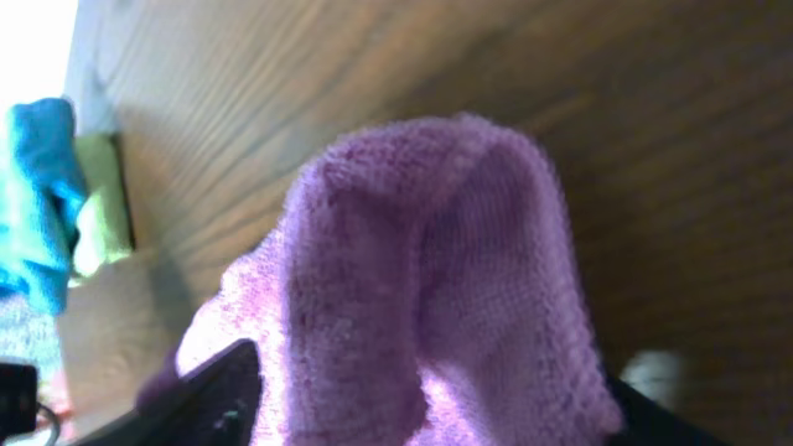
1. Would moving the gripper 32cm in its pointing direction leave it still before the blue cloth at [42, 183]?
no
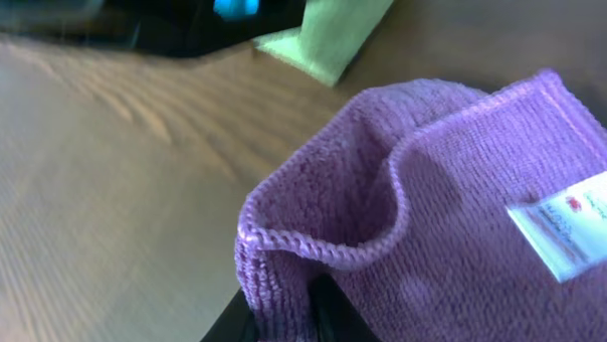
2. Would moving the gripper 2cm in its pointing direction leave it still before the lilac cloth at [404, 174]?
yes
